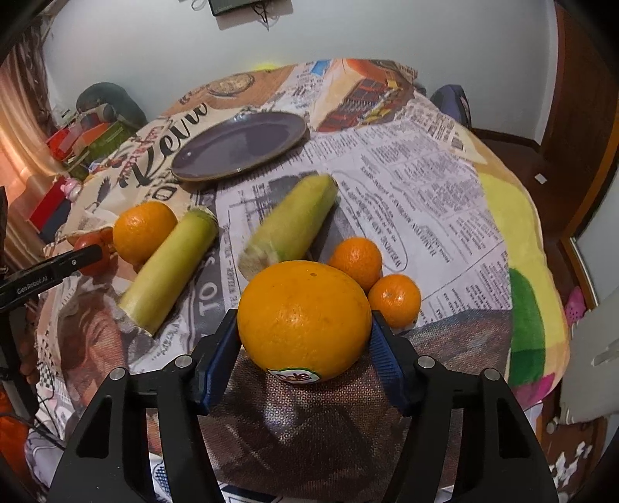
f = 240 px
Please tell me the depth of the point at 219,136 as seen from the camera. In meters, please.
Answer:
Around 0.328 metres.
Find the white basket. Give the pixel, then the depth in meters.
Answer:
Not in this picture.
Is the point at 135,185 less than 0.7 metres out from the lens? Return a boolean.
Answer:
True
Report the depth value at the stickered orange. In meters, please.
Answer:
Around 0.089 metres.
